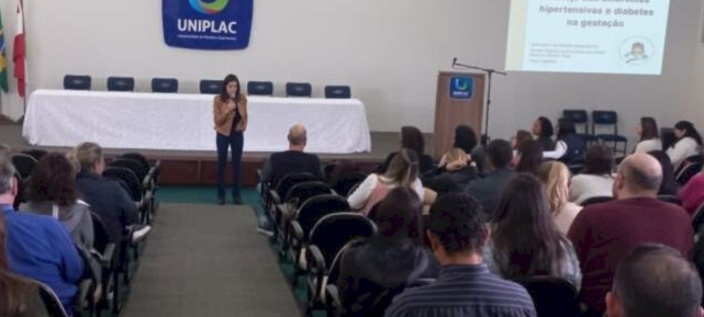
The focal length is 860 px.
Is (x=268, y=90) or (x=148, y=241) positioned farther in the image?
(x=268, y=90)

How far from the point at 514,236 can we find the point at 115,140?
7987 mm

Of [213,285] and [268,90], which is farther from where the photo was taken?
[268,90]

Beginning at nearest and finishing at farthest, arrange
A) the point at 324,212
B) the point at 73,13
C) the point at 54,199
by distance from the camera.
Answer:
1. the point at 54,199
2. the point at 324,212
3. the point at 73,13

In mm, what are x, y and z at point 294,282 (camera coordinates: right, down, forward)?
(-404, 875, 6051)

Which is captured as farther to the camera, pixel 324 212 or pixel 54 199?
pixel 324 212

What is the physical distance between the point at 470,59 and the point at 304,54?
2.61m

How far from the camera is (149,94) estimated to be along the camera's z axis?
11.0 m

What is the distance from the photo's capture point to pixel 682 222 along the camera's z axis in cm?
399

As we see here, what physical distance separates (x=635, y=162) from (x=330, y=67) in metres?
9.47

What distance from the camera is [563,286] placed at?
3432 mm

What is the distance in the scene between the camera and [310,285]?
5017 millimetres

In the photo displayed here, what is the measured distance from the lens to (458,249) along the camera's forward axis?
9.03 feet

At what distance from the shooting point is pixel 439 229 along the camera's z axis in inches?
109

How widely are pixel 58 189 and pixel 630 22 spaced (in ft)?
37.2

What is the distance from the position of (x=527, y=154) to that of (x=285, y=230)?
182cm

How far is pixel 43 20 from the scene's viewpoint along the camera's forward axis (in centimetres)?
1231

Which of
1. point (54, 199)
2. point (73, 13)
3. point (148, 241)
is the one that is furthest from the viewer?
point (73, 13)

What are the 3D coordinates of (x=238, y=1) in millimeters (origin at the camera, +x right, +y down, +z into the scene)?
(-1693, -2352, 12764)

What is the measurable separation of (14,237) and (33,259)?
123mm

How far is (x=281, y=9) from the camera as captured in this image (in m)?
13.0

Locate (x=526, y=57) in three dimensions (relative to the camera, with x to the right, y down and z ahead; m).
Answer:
(2.70, -1.58, 13.69)

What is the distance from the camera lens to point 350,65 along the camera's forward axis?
1333 centimetres
